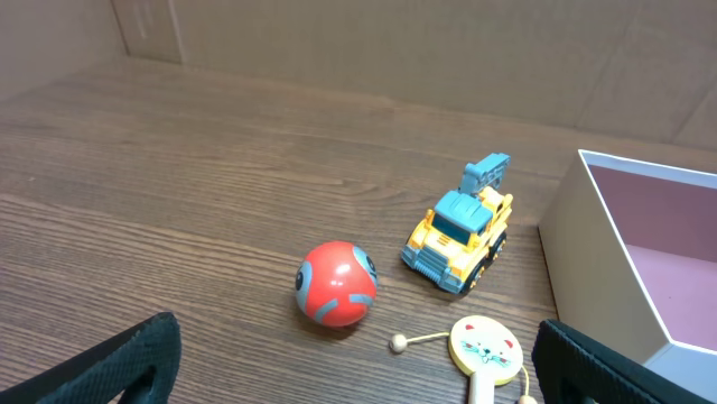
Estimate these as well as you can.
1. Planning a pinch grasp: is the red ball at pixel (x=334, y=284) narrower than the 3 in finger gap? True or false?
true
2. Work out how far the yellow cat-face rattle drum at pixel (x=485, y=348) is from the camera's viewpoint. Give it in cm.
25.5 cm
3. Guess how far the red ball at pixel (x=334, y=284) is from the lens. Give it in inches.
9.2 in
